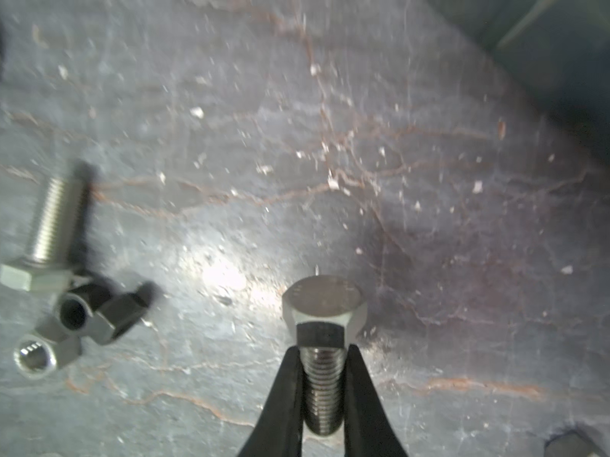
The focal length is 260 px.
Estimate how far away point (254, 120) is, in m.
0.12
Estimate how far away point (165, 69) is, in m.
0.12
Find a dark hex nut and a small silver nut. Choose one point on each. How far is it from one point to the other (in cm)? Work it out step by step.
Dark hex nut: at (115, 316), depth ≈ 11.5 cm
Small silver nut: at (47, 349), depth ≈ 12.6 cm
Offset across the image ≈ 4.7 cm
Depth offset = 12.6 − 11.5 = 1.1 cm
Distance = √(offset across the image² + depth offset²) = √(4.7² + 1.1²) = 4.8 cm
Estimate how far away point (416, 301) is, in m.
0.12
